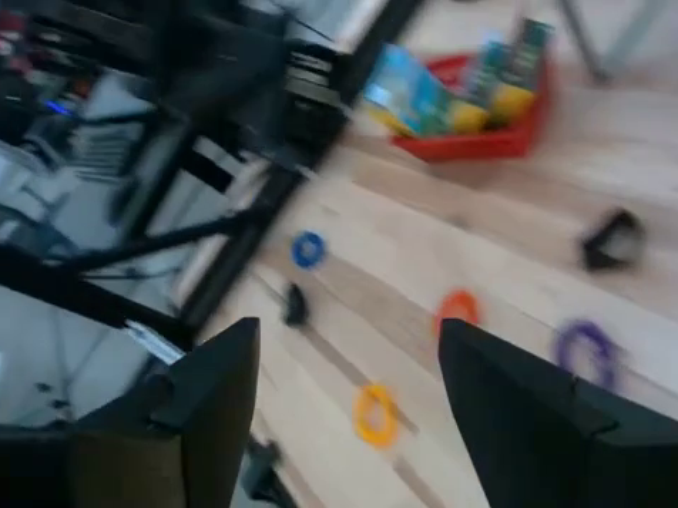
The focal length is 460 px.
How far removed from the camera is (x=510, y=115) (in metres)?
0.436

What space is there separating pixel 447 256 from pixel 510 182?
94mm

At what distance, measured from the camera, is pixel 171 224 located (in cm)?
99.0

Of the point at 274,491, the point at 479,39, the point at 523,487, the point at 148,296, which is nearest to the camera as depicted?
the point at 523,487

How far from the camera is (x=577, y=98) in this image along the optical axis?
46.3 centimetres

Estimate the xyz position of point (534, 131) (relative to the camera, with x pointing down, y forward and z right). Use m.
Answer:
(-0.118, 0.459, 0.188)

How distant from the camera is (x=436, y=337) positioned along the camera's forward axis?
17.48 inches

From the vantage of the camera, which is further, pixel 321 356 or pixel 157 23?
pixel 321 356

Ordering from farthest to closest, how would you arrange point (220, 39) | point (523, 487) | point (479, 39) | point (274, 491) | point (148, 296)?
point (148, 296) → point (479, 39) → point (274, 491) → point (220, 39) → point (523, 487)

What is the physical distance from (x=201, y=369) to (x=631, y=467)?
2.37 inches

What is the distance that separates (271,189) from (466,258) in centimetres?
35.7

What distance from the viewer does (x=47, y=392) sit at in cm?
311.9

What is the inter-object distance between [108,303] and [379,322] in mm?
368

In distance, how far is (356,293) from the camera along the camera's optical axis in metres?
0.533

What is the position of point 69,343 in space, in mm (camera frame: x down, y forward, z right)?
(672, 3313, -2021)

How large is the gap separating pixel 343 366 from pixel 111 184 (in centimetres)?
84.5

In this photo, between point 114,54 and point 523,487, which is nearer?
point 523,487

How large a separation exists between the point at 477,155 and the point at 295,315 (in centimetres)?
27.3

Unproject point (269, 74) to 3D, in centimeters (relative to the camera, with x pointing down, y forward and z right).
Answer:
(-7.7, 19.8, -3.0)

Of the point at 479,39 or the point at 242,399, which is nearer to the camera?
the point at 242,399

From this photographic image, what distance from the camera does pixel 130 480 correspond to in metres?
0.045

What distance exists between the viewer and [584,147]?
0.436m

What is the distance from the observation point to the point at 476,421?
0.292ft
